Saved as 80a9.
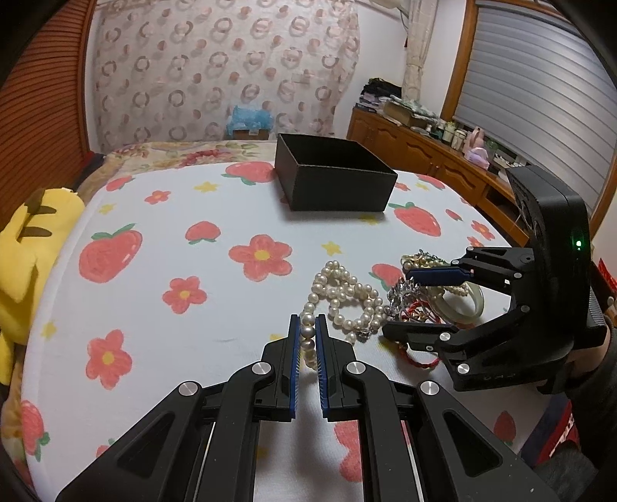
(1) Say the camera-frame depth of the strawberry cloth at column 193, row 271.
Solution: roughly 7.1 in
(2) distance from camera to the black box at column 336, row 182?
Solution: roughly 9.7 in
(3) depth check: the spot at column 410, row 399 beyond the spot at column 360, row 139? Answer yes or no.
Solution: no
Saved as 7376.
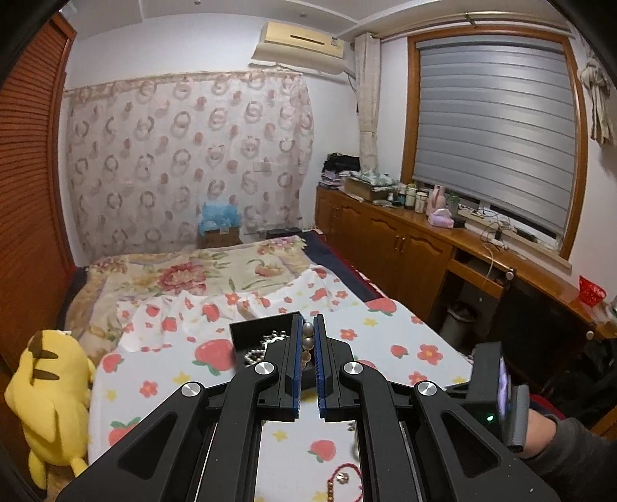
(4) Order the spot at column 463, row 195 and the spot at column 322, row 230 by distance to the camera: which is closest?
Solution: the spot at column 463, row 195
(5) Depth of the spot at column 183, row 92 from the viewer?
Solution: roughly 53.5 in
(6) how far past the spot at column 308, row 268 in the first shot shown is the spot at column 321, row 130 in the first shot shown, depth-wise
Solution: roughly 69.9 in
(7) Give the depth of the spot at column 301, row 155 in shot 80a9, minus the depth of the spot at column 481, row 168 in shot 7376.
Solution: -36.6 in
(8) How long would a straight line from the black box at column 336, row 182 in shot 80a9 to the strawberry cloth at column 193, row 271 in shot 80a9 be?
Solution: roughly 6.7 in
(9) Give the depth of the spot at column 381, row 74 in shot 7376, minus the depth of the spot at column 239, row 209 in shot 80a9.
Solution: 56.7 in
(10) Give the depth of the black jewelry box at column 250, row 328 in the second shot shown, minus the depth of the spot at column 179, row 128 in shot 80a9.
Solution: -45.4 in
